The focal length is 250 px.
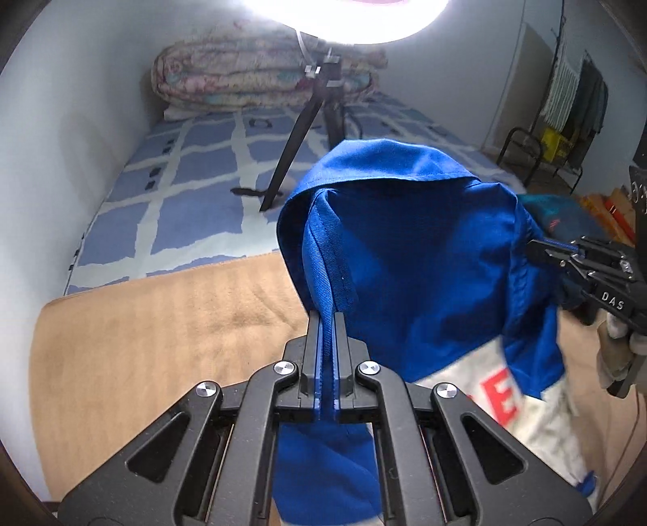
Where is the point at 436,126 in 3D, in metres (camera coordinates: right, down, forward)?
(0.389, -0.456, 0.718)

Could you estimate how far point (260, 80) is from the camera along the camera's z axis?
0.55m

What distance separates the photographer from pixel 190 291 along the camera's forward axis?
189mm

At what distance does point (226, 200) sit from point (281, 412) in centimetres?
28.4

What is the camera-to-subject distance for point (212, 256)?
0.742ft

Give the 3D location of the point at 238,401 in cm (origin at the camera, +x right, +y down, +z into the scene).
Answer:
(-2.6, 4.4, 6.4)

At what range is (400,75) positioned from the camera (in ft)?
3.58

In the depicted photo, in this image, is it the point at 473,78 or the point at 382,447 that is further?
the point at 473,78

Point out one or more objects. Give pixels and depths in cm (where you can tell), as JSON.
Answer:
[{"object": "black tripod", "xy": [291, 149]}, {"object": "blue-and-white bedcover", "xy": [194, 194], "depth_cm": 29.9}, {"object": "blue garment", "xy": [412, 259], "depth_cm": 14.6}, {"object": "tan blanket", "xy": [161, 323], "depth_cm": 16.4}]

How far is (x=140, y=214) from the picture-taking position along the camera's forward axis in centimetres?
26.1

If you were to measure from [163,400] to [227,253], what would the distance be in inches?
5.88

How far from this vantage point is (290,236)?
0.13 meters

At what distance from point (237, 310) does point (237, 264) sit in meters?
0.05

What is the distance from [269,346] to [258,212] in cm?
16.6

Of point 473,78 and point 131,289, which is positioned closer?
point 131,289

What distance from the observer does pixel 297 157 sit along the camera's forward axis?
0.39 metres

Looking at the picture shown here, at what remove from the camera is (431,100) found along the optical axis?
126.6 cm

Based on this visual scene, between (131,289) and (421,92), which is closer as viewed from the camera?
(131,289)
